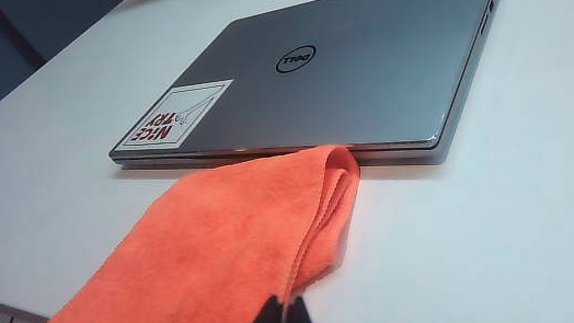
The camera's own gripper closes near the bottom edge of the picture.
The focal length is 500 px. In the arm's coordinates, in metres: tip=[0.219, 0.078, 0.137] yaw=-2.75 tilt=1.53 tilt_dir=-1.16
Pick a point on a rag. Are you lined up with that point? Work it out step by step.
Rag: pixel (218, 257)
Where the gripper would land, going straight down: below the picture
Offset right in the picture ≈ -0.113 m
Offset up in the picture ≈ 0.138 m
Picture right, in the arm's axes = (cos(yaw), sin(yaw)) = (cos(-2.75), sin(-2.75)) = (-0.924, -0.382)
Picture up, in the arm's axes = (-sin(yaw), cos(yaw)) = (0.382, -0.924)
Move = offset right × picture right + offset up × picture up = -0.113 × (-0.924, -0.382) + 0.138 × (0.382, -0.924) = (0.157, -0.084) m
New position = tip + move = (0.219, 0.078) + (0.157, -0.084) = (0.376, -0.006) m
Distance to move = √(0.157² + (-0.084)²) = 0.178 m
Lined up (within 0.02 m)? 0.178 ≥ 0.02, so no
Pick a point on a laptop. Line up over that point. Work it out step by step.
Laptop: pixel (349, 72)
Where the gripper would land, going straight down: below the picture
Offset right in the picture ≈ -0.024 m
Offset up in the picture ≈ 0.279 m
Picture right, in the arm's axes = (cos(yaw), sin(yaw)) = (cos(-2.75), sin(-2.75)) = (-0.924, -0.382)
Picture up, in the arm's axes = (-sin(yaw), cos(yaw)) = (0.382, -0.924)
Move = offset right × picture right + offset up × picture up = -0.024 × (-0.924, -0.382) + 0.279 × (0.382, -0.924) = (0.129, -0.249) m
New position = tip + move = (0.219, 0.078) + (0.129, -0.249) = (0.348, -0.171) m
Distance to move = √(0.129² + (-0.249)²) = 0.280 m
Lined up already (within 0.02 m)? 0.280 ≥ 0.02, so no
